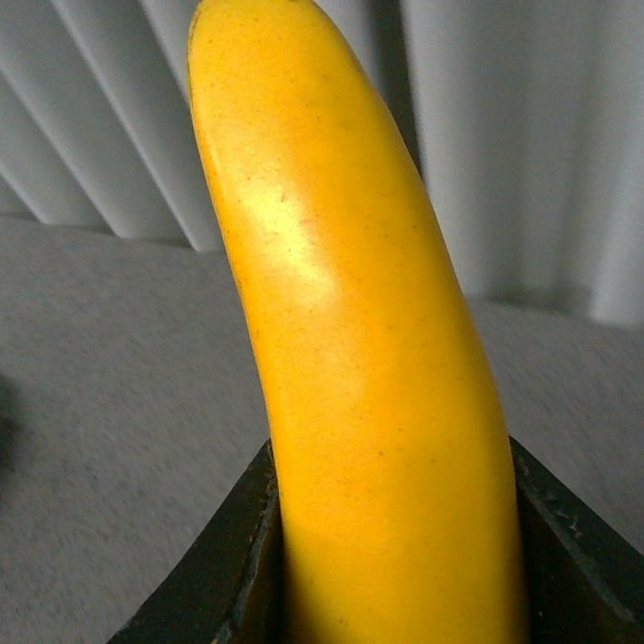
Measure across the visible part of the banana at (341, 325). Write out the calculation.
True size ≈ 3.2 cm
Edge pixels: (251, 343), (464, 302)
Size in pixels = √((464 − 251)² + (343 − 302)²) = 217 px
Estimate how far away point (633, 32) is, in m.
0.253
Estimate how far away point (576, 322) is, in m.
0.379
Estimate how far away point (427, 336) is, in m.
0.073
